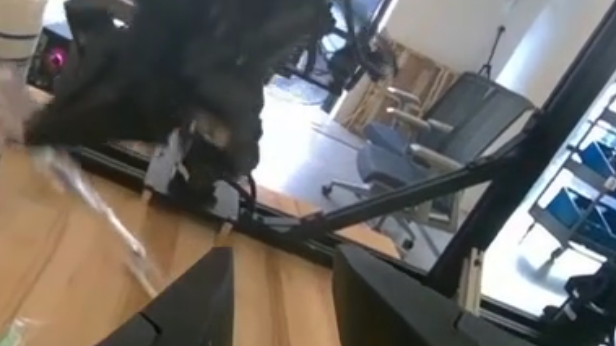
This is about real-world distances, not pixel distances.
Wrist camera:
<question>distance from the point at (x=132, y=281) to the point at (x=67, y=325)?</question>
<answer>91mm</answer>
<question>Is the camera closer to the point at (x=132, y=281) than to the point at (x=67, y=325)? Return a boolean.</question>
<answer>False</answer>
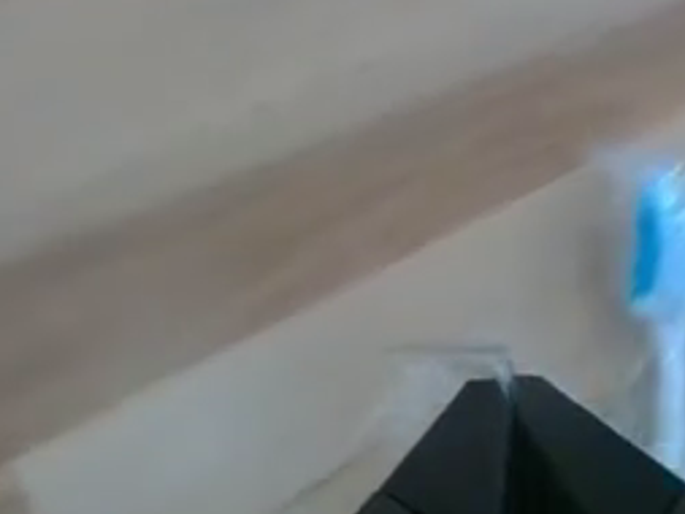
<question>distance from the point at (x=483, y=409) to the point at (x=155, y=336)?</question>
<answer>88mm</answer>
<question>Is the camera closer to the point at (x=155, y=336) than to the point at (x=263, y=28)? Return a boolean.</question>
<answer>True</answer>
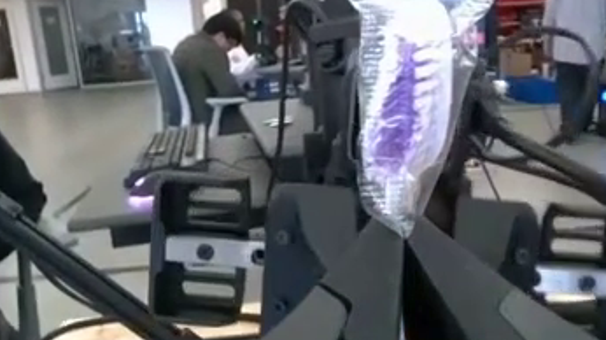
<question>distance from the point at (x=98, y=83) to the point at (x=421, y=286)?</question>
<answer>5474mm</answer>
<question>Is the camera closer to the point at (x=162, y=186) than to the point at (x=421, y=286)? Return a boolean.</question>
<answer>False</answer>
